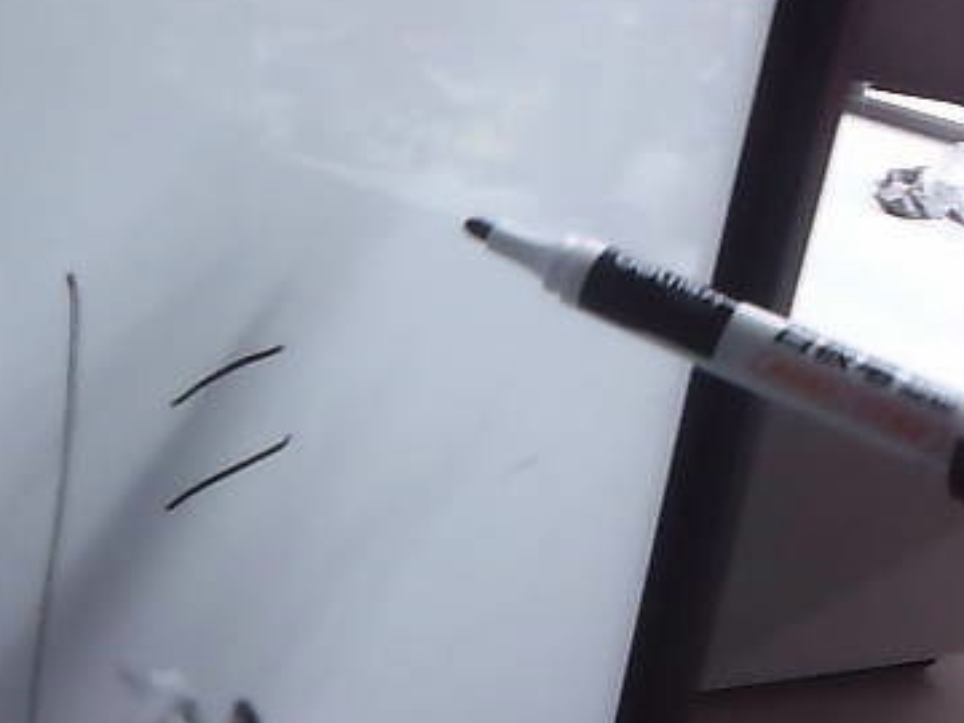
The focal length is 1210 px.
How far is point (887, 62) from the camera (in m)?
1.52
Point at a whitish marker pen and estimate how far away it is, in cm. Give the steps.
Pixel: (740, 341)
Opposite edges: (741, 384), (771, 312)
Size in the image = √((771 − 741)² + (384 − 312)²) = 78 px
Real size ≈ 1.5 cm
Depth = focal length × real size ÷ size in the image = 1210 × 1.5 ÷ 78 = 23.3 cm
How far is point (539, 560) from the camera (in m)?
0.42
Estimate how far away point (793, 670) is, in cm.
164.5
